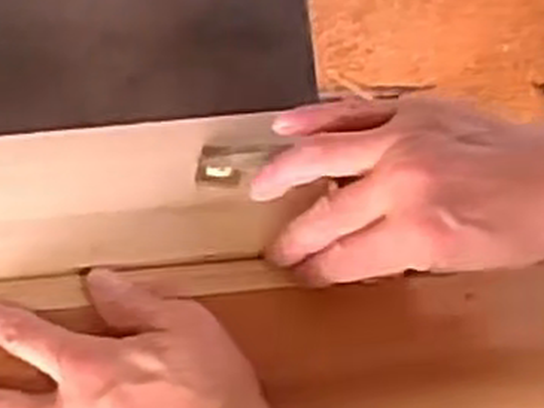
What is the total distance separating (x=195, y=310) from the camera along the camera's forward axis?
48.4 cm

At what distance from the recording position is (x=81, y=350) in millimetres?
475

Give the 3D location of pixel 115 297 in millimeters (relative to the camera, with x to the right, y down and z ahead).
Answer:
(-75, 45, 505)

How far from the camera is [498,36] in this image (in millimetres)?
1402

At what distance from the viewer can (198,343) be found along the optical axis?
1.546 feet

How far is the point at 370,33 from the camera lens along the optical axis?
142.0 centimetres

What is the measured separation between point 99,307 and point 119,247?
0.116ft

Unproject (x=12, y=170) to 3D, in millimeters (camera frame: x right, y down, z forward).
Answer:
(-134, -18, 548)

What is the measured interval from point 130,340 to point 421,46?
3.360ft

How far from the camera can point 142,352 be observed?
0.470 m

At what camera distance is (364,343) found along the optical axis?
19.75 inches

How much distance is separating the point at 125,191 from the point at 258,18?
0.140 meters

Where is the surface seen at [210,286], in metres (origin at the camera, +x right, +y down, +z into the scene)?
(-0.030, 0.042, 0.521)

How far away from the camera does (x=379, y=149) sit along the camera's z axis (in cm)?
46.5

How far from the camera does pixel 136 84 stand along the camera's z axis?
0.592 meters

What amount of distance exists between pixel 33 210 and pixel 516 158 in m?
0.247
